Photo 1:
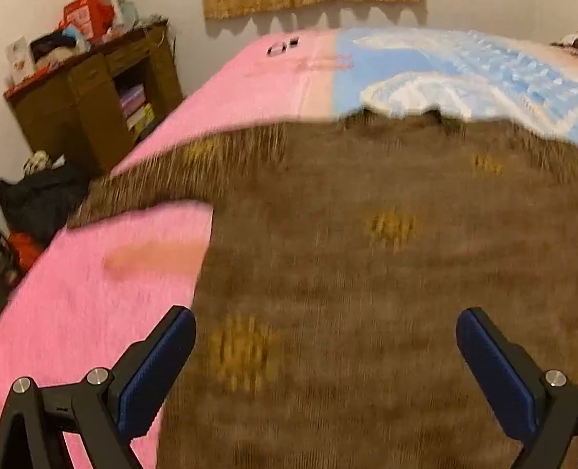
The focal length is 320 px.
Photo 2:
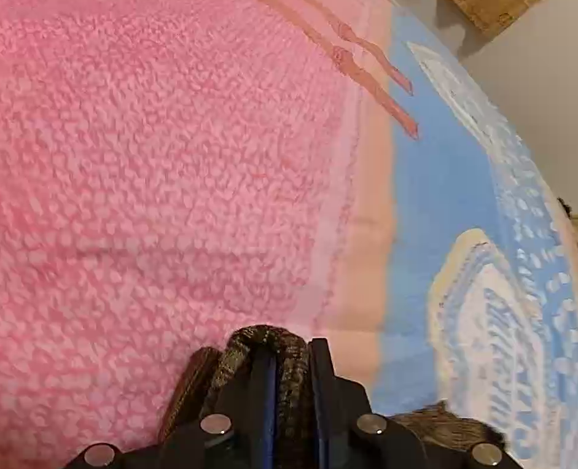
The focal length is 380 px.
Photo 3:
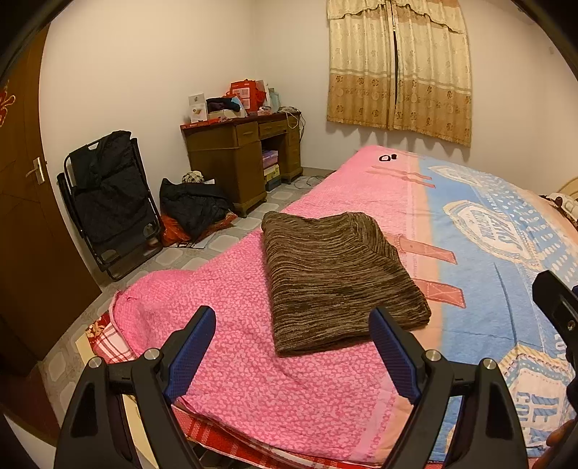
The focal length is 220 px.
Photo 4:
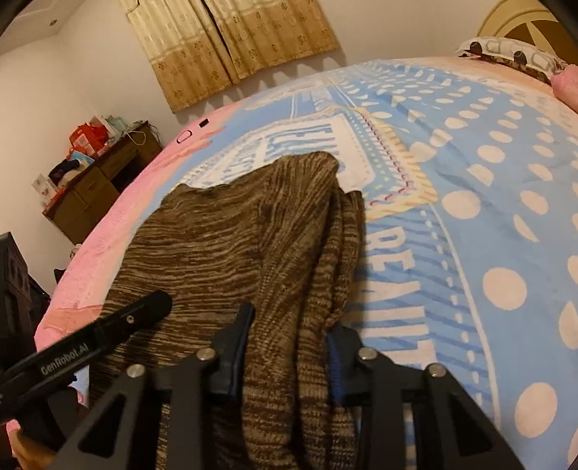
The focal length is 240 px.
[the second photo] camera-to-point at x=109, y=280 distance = 0.127 m.
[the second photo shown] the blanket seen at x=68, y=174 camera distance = 0.132 m.
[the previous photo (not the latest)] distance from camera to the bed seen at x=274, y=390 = 0.188 m.
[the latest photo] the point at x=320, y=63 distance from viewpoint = 1.491 m.
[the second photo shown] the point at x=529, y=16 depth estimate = 1.306 m.
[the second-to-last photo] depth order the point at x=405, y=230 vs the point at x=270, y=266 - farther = The point at x=405, y=230.
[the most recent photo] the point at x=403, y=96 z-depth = 0.317 m.
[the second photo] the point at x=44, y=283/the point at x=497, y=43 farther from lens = The point at x=497, y=43.
